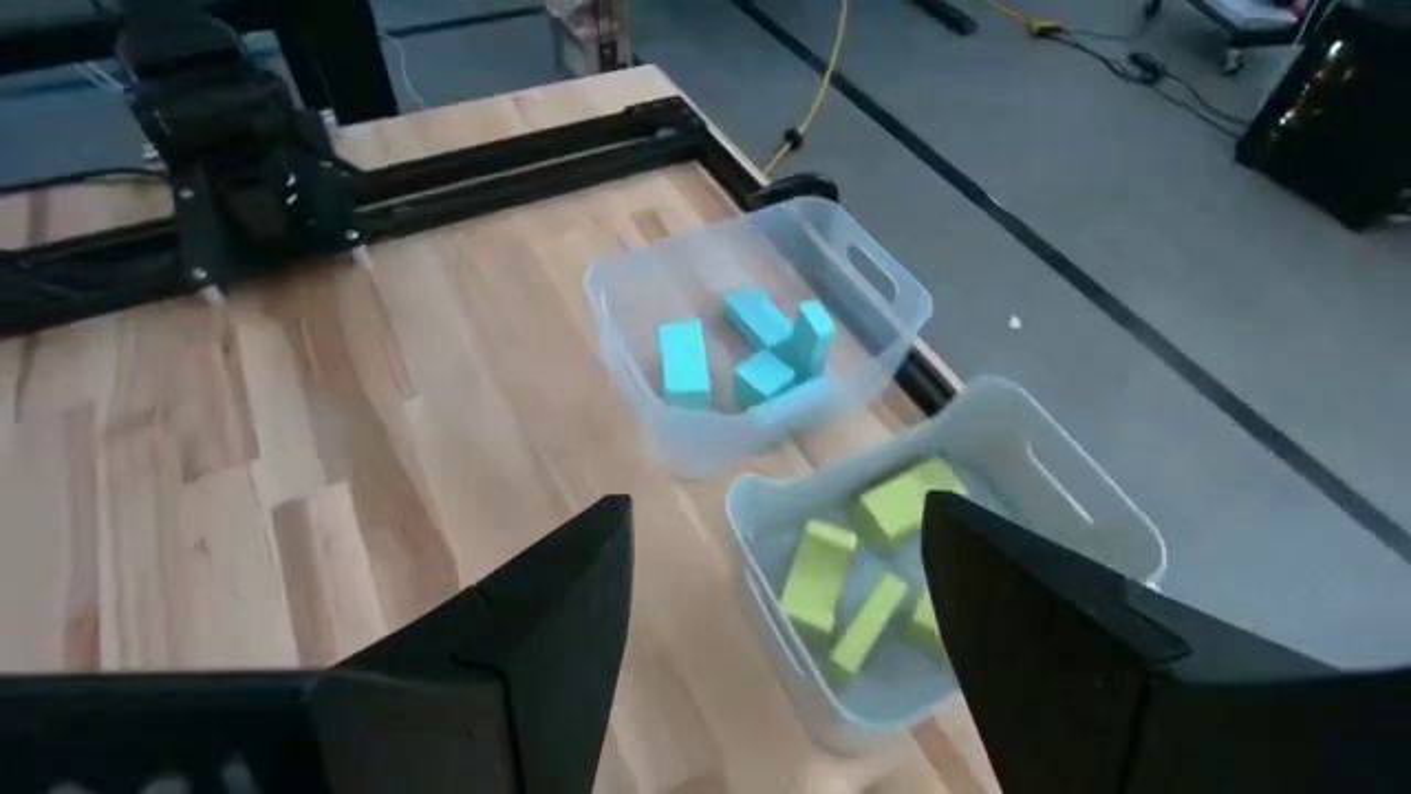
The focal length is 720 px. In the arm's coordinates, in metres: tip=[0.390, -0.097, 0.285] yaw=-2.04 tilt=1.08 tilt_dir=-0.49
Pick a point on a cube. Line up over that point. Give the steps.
Cube: pixel (825, 550)
Where the gripper would land: below the image
Error right in the image: about 0.061 m
Error up in the image: about 0.143 m
Image right, in the arm's axes = (cos(yaw), sin(yaw)) = (cos(-2.04), sin(-2.04)) = (-0.452, -0.892)
Image up, in the arm's axes = (-sin(yaw), cos(yaw)) = (0.892, -0.452)
Move = error right * image right + error up * image up = 0.061 * (-0.452, -0.892) + 0.143 * (0.892, -0.452) = (0.100, -0.119) m
Target = tip + move = (0.390, -0.097) + (0.100, -0.119) = (0.490, -0.216) m
Distance to move = sqrt(0.100^2 + (-0.119)^2) = 0.155 m
Lined up to begin with (within 0.02 m)? 0.155 >= 0.02, so no
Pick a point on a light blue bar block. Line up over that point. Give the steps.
Light blue bar block: pixel (761, 373)
Where the gripper would land: below the image
Error right in the image: about 0.028 m
Error up in the image: about 0.265 m
Image right, in the arm's axes = (cos(yaw), sin(yaw)) = (cos(-2.04), sin(-2.04)) = (-0.452, -0.892)
Image up, in the arm's axes = (-sin(yaw), cos(yaw)) = (0.892, -0.452)
Move = error right * image right + error up * image up = 0.028 * (-0.452, -0.892) + 0.265 * (0.892, -0.452) = (0.224, -0.145) m
Target = tip + move = (0.390, -0.097) + (0.224, -0.145) = (0.614, -0.242) m
Distance to move = sqrt(0.224^2 + (-0.145)^2) = 0.267 m
Lined up to begin with (within 0.02 m)? 0.267 >= 0.02, so no
